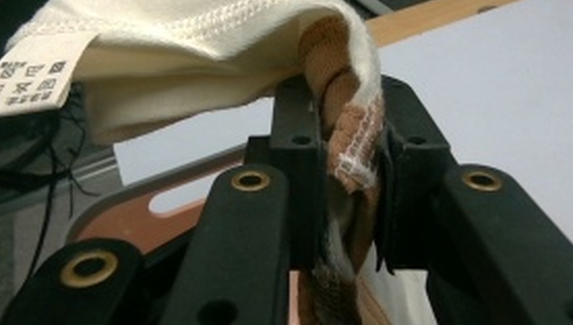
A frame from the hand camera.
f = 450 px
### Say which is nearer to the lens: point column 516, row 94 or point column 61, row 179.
Point column 516, row 94

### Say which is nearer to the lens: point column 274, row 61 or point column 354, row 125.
Point column 354, row 125

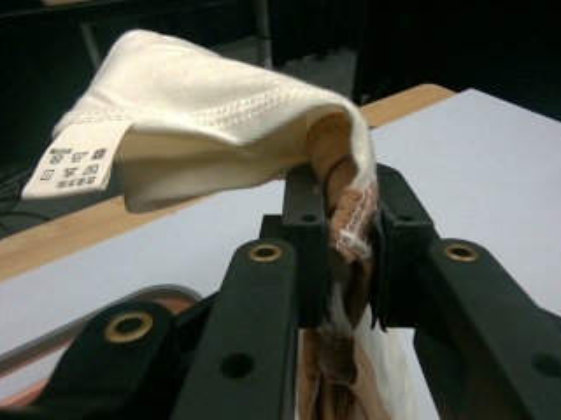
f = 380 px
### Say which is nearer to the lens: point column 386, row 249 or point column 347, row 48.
Point column 386, row 249

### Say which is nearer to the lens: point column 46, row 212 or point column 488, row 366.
Point column 488, row 366

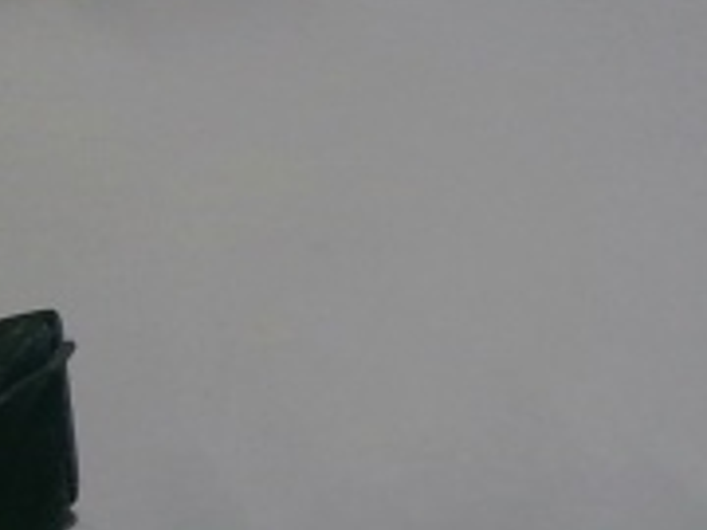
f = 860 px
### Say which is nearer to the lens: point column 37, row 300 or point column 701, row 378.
Point column 701, row 378

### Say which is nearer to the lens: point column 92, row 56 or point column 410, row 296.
Point column 410, row 296

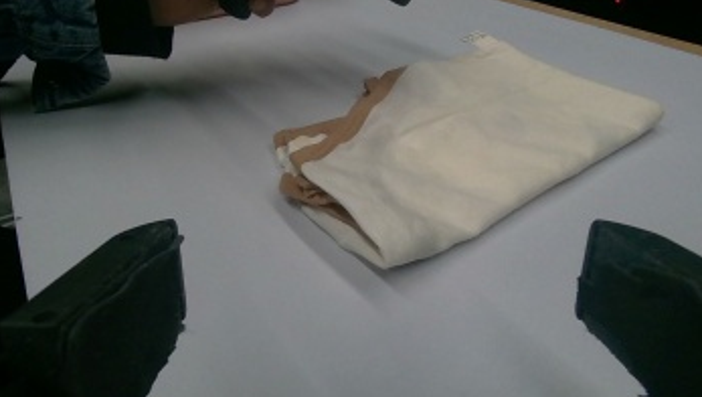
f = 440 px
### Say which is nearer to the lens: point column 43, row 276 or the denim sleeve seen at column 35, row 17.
Point column 43, row 276

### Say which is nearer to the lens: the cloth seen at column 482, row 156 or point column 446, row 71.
The cloth seen at column 482, row 156

